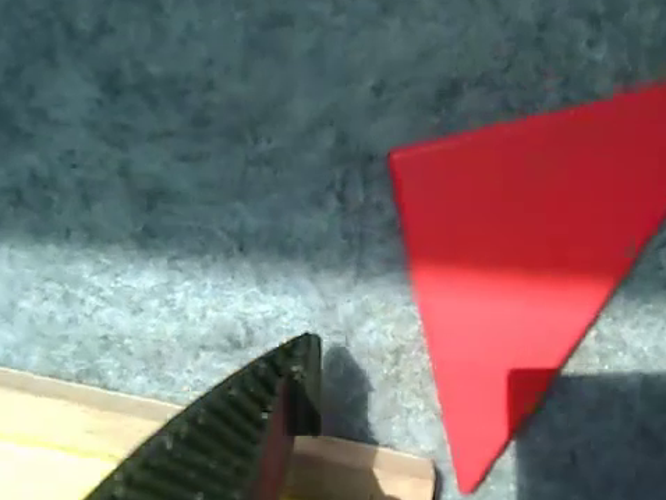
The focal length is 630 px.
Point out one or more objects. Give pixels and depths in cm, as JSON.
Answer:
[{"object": "red triangle", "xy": [527, 237], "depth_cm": 11.6}]

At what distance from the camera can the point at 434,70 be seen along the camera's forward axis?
120mm

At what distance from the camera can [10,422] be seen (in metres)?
0.135

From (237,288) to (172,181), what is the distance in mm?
26

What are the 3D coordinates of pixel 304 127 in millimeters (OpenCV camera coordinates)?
(-6, -24, 125)

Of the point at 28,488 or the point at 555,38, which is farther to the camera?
the point at 28,488

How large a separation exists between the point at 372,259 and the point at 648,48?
0.216 ft

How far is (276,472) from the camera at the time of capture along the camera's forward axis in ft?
0.337

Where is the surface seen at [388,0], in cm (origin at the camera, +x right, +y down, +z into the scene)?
(1.1, -4.8, 11.9)

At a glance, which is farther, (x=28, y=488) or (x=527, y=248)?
(x=28, y=488)

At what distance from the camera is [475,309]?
0.119 metres

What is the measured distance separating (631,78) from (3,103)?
0.124 metres

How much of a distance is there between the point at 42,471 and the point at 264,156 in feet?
0.269

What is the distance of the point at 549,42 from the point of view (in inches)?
4.61

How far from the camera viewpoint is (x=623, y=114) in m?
0.113

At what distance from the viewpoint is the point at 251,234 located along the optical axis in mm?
129

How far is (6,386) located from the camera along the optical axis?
0.132m
